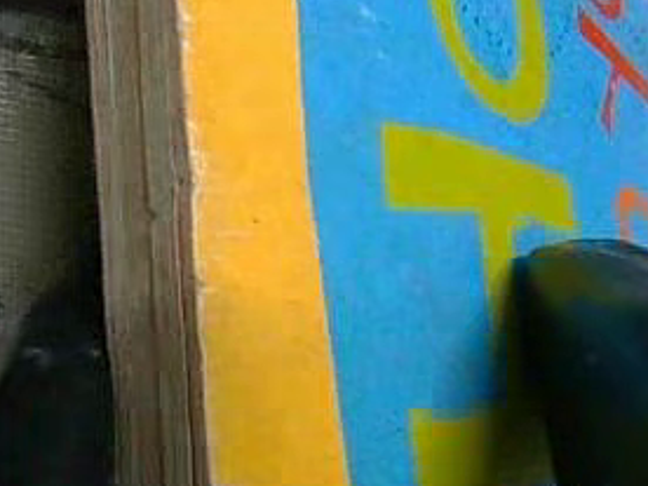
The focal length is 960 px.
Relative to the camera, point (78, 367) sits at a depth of 79 mm.
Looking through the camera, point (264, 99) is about 85 mm away.
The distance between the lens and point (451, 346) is 98 mm.
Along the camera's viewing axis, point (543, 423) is 107 mm out.
